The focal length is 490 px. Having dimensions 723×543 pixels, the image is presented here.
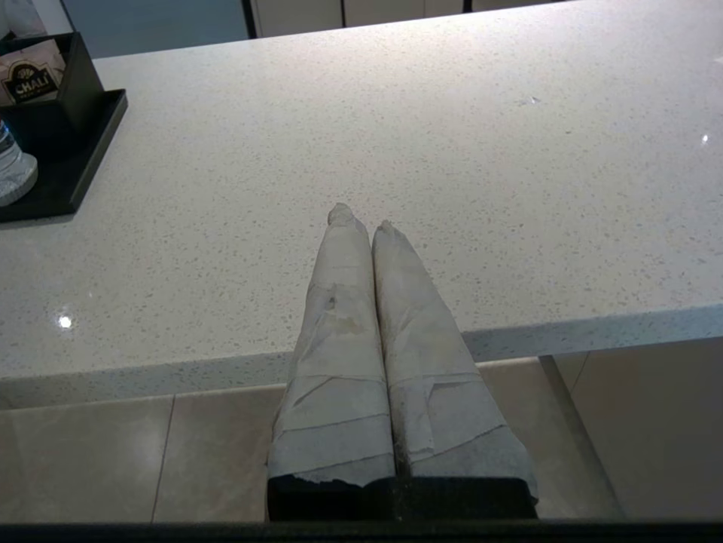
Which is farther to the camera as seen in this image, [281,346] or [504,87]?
[504,87]

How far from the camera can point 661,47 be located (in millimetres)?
636

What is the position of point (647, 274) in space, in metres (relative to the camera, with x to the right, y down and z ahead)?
(0.211, 0.003, 0.371)

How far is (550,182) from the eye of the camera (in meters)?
0.45

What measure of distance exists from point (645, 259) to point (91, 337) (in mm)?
420

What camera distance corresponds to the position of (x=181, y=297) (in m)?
0.37

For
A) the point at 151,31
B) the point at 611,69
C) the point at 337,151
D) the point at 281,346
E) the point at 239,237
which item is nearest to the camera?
the point at 281,346

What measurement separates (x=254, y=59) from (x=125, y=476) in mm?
983

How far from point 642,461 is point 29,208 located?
106.9 cm

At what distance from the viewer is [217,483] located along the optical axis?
1096 mm

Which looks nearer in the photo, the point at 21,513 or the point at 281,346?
the point at 281,346

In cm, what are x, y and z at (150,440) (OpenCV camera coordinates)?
(-52.4, 41.9, 116.8)

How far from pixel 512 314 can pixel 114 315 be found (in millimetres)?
296

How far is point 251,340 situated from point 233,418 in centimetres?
95.4

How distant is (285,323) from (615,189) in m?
0.31

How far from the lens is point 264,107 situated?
0.58 metres

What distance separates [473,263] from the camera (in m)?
0.38

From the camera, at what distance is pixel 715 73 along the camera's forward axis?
58.0 centimetres

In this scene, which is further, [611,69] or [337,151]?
[611,69]

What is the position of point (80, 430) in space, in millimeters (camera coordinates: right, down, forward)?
(-717, 406, 1189)

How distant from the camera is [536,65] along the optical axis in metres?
0.62

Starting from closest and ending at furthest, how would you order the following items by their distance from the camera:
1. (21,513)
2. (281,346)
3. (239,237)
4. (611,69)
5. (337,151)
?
(281,346)
(239,237)
(337,151)
(611,69)
(21,513)

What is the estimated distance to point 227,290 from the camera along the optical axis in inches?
14.68
